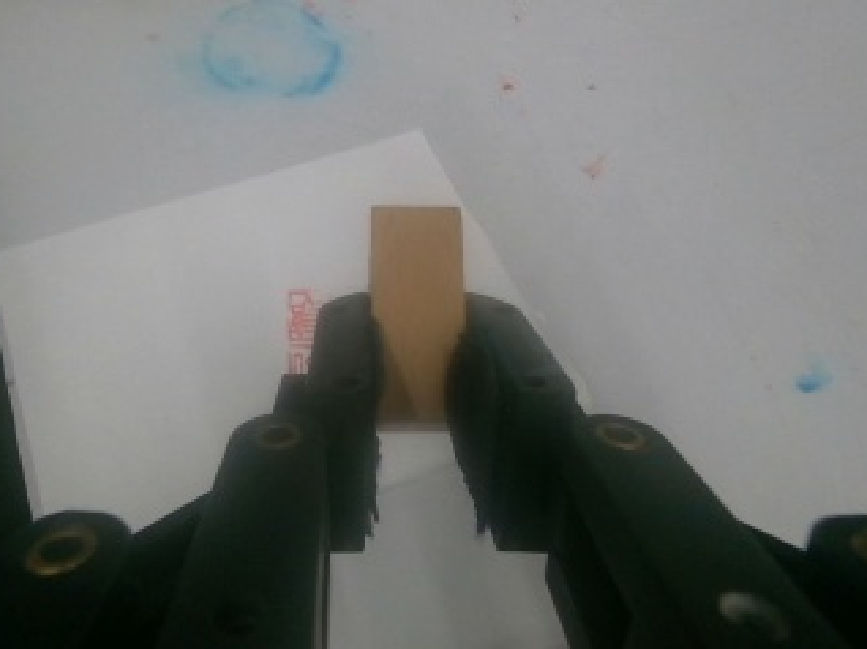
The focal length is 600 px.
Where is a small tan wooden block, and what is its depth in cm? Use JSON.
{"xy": [415, 274], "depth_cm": 9.8}
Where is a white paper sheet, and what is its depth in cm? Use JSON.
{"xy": [159, 369], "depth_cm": 16.8}
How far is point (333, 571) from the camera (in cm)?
15.3
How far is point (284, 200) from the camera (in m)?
0.190
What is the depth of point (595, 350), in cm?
18.0
